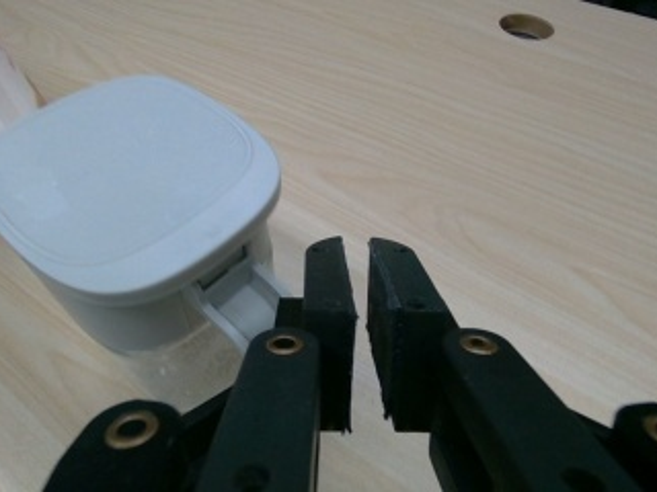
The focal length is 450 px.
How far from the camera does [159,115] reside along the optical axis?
14.2cm

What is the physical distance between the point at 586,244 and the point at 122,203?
251 millimetres

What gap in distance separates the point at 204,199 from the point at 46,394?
14.8 cm

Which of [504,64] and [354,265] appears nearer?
[354,265]

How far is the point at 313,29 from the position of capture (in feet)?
1.31

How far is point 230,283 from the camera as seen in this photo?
0.414ft

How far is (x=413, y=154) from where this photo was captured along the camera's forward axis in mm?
304

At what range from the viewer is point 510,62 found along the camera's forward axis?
0.38 metres

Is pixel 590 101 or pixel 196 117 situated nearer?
pixel 196 117

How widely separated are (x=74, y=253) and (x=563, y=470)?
4.32 inches

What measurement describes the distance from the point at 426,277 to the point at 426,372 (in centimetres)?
1.9

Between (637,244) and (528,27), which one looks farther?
(528,27)

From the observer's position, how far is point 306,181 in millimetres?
286

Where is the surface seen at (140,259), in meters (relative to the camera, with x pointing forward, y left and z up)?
(0.110, 0.047, -0.003)

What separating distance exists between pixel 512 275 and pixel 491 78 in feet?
0.63

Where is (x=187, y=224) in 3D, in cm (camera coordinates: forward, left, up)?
(11.7, 3.7, 0.6)

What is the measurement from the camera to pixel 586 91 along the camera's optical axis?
1.164ft

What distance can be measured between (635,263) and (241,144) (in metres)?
0.24

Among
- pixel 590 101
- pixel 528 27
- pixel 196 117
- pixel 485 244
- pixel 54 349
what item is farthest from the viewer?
pixel 528 27

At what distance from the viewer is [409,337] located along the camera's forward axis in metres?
0.08

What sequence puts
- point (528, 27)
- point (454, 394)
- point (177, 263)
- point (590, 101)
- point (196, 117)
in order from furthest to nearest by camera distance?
1. point (528, 27)
2. point (590, 101)
3. point (196, 117)
4. point (177, 263)
5. point (454, 394)

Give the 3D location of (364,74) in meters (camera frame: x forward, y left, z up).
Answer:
(0.360, -0.029, 0.138)

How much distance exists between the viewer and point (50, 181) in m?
0.12
